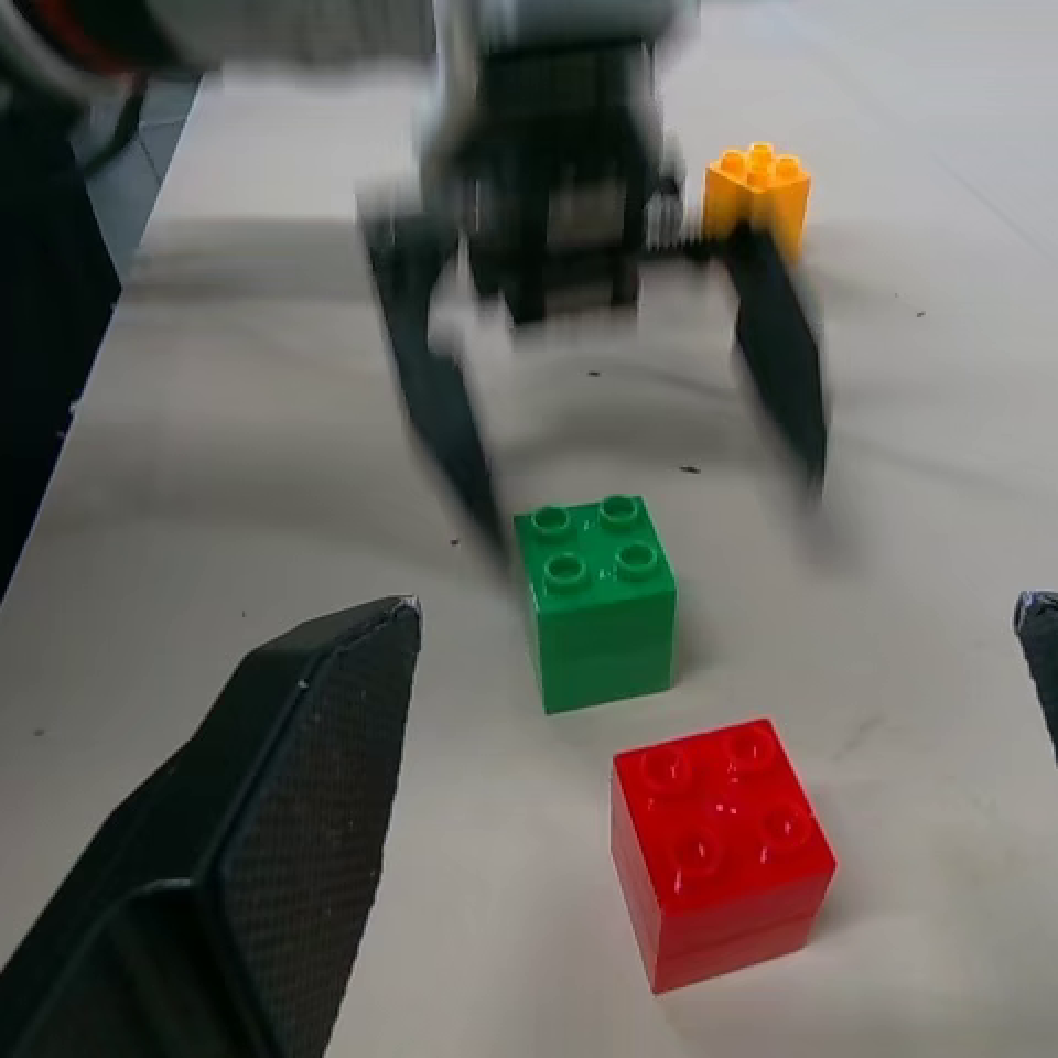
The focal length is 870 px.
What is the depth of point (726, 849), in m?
0.141
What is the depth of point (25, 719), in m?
0.195
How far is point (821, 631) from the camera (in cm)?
21.8
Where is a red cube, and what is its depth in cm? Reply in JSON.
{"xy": [721, 849], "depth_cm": 13.8}
